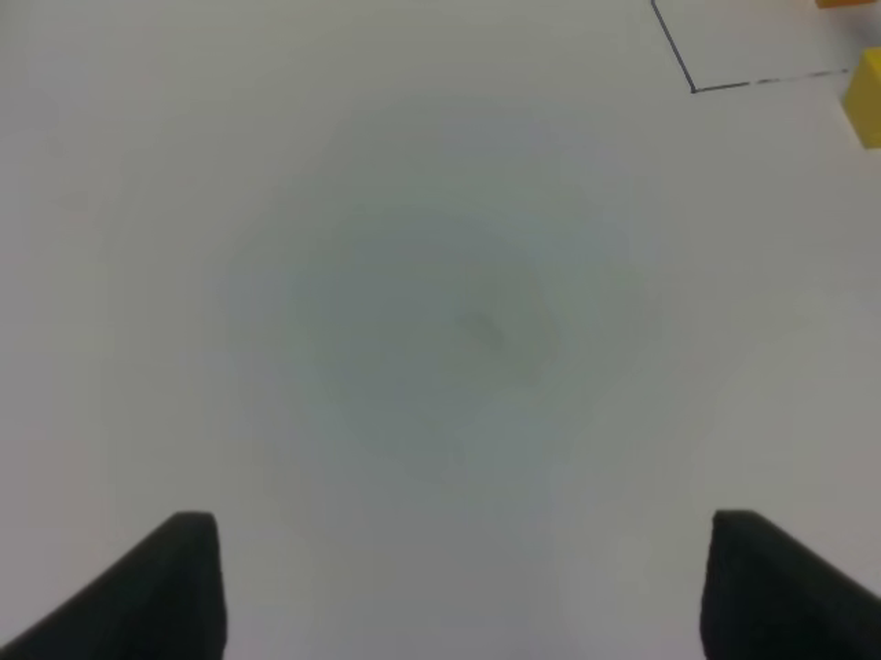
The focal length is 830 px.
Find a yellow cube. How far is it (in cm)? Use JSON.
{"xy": [863, 95], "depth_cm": 49.2}
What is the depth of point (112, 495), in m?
0.386
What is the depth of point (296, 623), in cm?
34.8
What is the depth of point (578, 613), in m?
0.345
